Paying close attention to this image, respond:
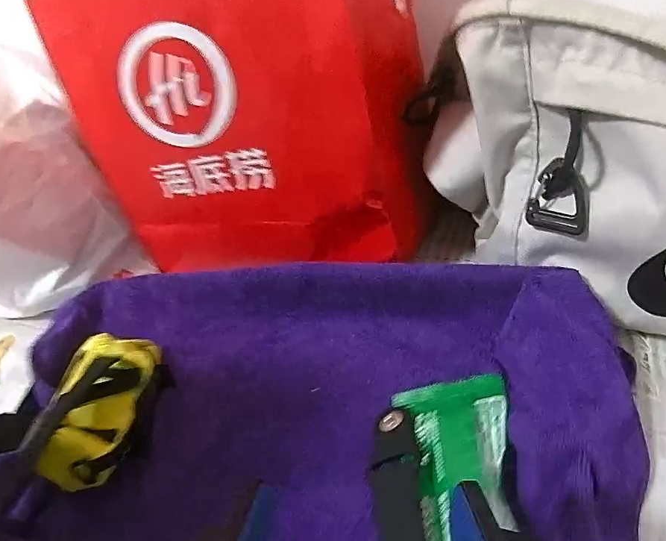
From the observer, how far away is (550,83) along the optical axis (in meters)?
0.196

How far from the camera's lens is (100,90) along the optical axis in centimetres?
27.3

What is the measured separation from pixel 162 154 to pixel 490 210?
0.702ft

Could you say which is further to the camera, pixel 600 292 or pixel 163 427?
pixel 163 427

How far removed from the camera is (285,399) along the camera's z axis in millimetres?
242

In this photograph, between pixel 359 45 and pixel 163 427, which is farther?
pixel 163 427

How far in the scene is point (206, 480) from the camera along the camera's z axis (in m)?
0.211

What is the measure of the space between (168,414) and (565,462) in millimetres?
215

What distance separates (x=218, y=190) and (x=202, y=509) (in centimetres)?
19.6

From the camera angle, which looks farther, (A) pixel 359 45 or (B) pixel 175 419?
(B) pixel 175 419

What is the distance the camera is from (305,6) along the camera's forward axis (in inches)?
7.98

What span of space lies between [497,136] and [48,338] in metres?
0.322

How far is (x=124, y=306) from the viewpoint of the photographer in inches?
12.43

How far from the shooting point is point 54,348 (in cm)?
28.5

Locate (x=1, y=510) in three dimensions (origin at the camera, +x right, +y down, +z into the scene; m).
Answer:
(-0.210, 0.131, 0.200)

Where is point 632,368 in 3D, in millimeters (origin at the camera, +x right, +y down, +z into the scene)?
(162, 45, 207)

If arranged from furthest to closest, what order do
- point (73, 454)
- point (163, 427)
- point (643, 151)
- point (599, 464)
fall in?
point (163, 427)
point (73, 454)
point (643, 151)
point (599, 464)

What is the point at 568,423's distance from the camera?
0.159 metres

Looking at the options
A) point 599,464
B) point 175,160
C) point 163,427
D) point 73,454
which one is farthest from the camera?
point 175,160

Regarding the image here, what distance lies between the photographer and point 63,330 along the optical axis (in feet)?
0.976

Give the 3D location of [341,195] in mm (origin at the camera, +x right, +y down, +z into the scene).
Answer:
(5, -44, 267)

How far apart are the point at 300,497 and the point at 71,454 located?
0.426 ft

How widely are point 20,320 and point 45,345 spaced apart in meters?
0.172
